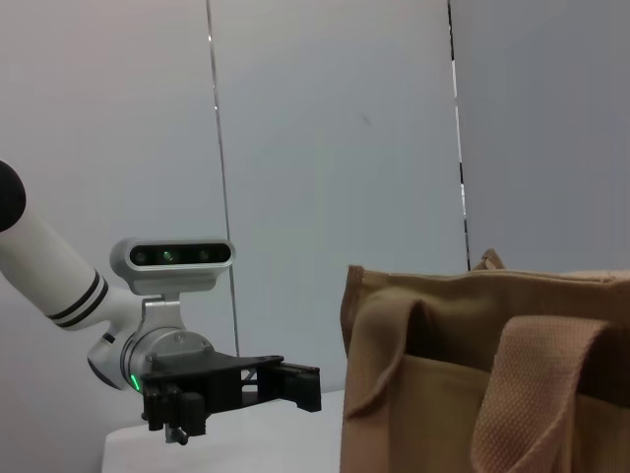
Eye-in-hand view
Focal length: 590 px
So how far away from us is the surface at (44, 212) in this picture?
A. 813 mm
B. 1690 mm
A
Can you tell if the surface at (589, 101) is more than 300 mm away from the camera?
A. No
B. Yes
B
I'm wondering how far the surface at (412, 148) is from the surface at (391, 37).
A. 68 mm
B. 290 mm
C. 110 mm
D. 179 mm
D
distance from the surface at (165, 231) to the surface at (589, 101)?
A. 1013 mm
B. 584 mm
B
i need the depth for the surface at (267, 154)
A. 907 mm
B. 6048 mm
C. 1707 mm
D. 3213 mm
A
Along the viewing direction, how far away is the surface at (412, 148)?
A. 524 mm
B. 985 mm
B
how far away is the surface at (129, 158) from the camera in this shot
A. 846 mm
B. 470 mm
A
Please verify whether the lens is less than 1000 mm from the surface at (165, 231).
A. Yes
B. No
A
